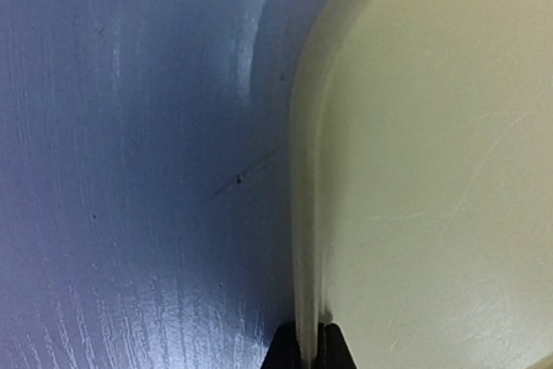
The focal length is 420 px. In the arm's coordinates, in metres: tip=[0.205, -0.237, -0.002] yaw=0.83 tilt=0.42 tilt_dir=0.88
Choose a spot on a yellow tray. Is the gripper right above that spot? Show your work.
Yellow tray: at (493, 70)
Going straight down, the gripper lands at: (309, 328)
Error right in the picture ≈ 0.047 m
Error up in the picture ≈ 0.061 m
Picture right, in the arm's axes = (cos(yaw), sin(yaw)) = (cos(0.83), sin(0.83)) = (0.675, 0.738)
Picture up, in the arm's axes = (-sin(yaw), cos(yaw)) = (-0.738, 0.675)
Move = error right × picture right + error up × picture up = 0.047 × (0.675, 0.738) + 0.061 × (-0.738, 0.675) = (-0.013, 0.076) m
Target = tip + move = (0.205, -0.237) + (-0.013, 0.076) = (0.192, -0.161) m
Length of the move = √((-0.013)² + 0.076²) = 0.077 m
Lined up (within 0.02 m)? 0.077 ≥ 0.02, so no
